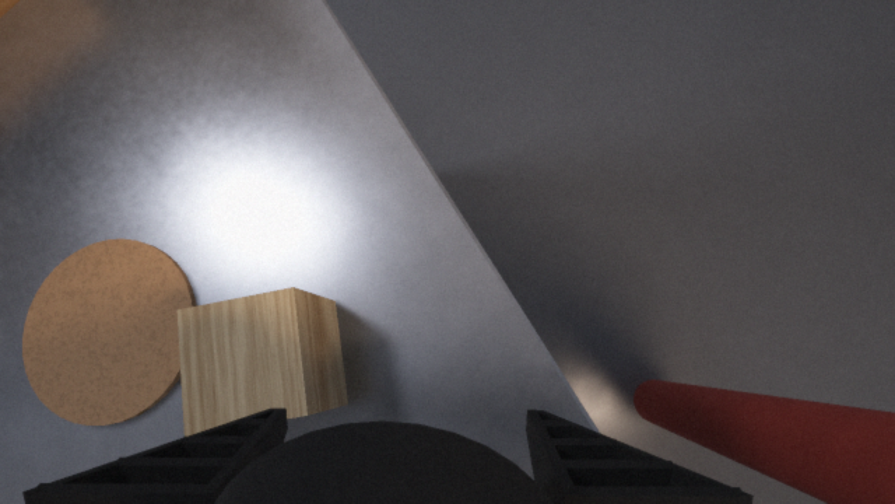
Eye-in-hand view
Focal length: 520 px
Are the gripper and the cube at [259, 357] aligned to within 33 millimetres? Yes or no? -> No.
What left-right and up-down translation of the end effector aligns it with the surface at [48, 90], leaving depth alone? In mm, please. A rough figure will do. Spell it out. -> Two hundred twenty-four millimetres to the left and ninety-one millimetres up.
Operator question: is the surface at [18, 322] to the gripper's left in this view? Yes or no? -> Yes.
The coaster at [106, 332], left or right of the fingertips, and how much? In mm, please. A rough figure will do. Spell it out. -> One hundred sixty-three millimetres to the left.
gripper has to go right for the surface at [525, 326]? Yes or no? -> Yes.
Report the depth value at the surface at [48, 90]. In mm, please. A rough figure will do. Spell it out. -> Three hundred nine millimetres.
